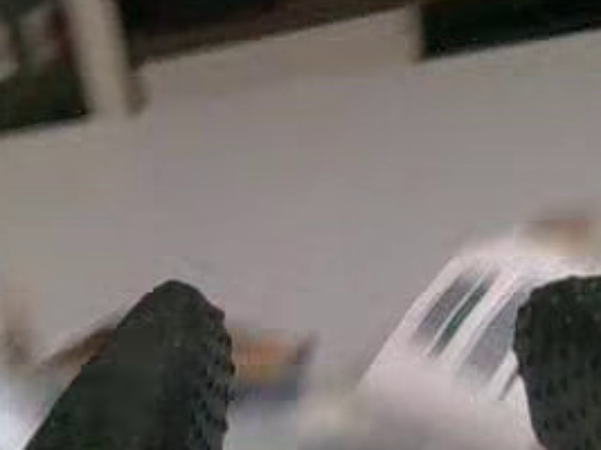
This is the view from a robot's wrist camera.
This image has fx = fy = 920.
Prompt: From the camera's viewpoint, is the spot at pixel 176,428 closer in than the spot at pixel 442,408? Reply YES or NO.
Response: YES

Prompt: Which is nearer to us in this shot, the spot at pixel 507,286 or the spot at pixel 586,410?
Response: Closer: the spot at pixel 586,410

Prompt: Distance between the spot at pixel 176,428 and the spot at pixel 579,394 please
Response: Straight line: 4.0 cm.

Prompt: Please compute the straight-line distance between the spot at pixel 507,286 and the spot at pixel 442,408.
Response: Roughly 4.2 cm in a straight line.

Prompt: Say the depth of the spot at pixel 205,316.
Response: 9.5 cm from the camera.

